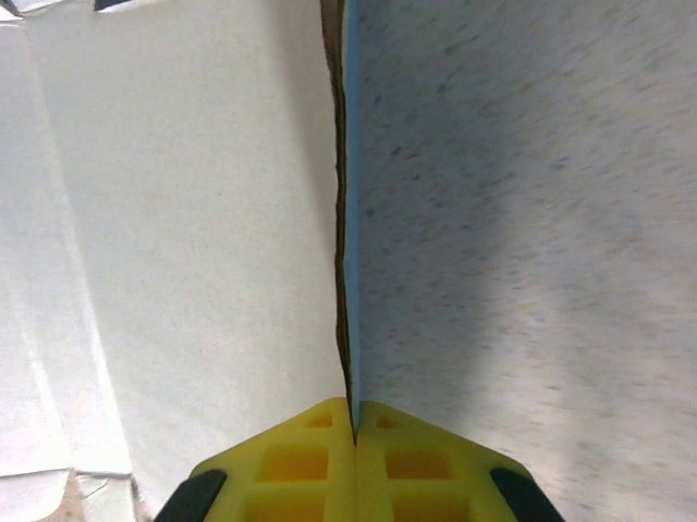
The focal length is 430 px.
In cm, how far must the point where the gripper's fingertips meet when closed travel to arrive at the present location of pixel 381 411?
1.1

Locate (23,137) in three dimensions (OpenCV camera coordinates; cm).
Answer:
(-13.7, -5.4, 17.7)

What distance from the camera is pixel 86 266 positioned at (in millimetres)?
191

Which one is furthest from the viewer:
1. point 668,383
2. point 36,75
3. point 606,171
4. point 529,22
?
point 668,383

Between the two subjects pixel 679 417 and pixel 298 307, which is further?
pixel 679 417

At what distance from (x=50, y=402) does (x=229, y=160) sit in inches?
5.67

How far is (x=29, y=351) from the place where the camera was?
195 mm

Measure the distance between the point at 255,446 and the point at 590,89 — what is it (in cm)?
23.3

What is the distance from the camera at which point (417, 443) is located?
7.1 centimetres

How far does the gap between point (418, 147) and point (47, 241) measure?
6.89 inches

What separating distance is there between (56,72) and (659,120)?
0.290 m

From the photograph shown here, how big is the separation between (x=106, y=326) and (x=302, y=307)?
92mm

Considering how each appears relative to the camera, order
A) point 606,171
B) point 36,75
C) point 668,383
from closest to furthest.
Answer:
point 36,75
point 606,171
point 668,383

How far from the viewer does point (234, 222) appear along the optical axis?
7.66 inches

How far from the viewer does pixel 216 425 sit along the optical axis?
0.212 m

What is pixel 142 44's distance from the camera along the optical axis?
0.176 m

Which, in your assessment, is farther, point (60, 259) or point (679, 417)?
point (679, 417)

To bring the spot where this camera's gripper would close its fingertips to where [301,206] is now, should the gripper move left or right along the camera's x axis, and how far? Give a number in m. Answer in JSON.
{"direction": "left", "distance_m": 0.024}

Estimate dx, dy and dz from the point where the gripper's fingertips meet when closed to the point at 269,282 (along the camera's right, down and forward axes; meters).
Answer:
(-0.039, -0.027, 0.108)

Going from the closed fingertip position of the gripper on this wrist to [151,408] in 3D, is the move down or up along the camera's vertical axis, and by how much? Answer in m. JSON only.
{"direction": "down", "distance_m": 0.036}

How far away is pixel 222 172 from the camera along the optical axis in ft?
0.623

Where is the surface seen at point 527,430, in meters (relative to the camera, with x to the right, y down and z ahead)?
(0.104, 0.097, 0.249)

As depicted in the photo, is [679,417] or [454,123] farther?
[679,417]

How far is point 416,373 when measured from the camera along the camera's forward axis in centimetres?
23.0

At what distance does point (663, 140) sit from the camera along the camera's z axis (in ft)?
0.746

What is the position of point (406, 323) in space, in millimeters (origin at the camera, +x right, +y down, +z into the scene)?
(30, 30, 223)

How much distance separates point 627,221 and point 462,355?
118 millimetres
